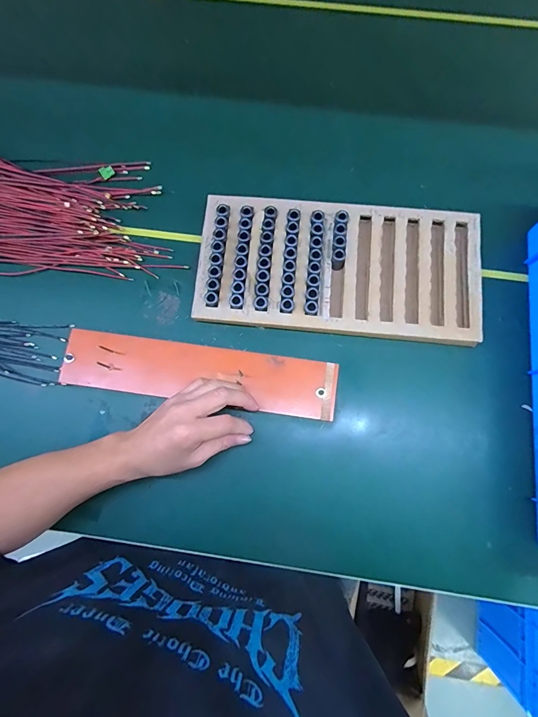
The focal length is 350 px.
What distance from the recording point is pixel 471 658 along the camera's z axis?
936 millimetres

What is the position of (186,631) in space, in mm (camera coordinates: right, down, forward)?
(-63, 210, 272)

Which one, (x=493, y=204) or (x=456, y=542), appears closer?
(x=456, y=542)

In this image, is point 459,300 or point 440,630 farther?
point 440,630

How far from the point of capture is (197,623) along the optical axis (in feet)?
0.943

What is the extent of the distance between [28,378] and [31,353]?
3.3 centimetres

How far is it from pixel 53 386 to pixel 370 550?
0.434 meters

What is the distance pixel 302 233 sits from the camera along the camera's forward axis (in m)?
0.459

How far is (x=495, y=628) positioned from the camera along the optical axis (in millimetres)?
887

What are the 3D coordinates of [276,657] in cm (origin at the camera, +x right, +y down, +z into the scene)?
(0.6, 24.1, 28.5)

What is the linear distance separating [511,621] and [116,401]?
101.6 centimetres

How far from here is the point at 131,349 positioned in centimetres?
44.6

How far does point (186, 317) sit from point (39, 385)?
200mm

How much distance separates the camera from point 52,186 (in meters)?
0.472

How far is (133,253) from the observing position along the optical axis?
0.473 meters

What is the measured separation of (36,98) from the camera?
522 millimetres

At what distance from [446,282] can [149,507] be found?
453mm

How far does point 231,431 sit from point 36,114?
558 mm

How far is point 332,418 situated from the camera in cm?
43.0

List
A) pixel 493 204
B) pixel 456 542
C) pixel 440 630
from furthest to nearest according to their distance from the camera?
pixel 440 630
pixel 493 204
pixel 456 542

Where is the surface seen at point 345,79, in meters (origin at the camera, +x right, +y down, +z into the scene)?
(0.116, -0.426, 0.542)

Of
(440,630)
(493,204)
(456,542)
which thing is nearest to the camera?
(456,542)
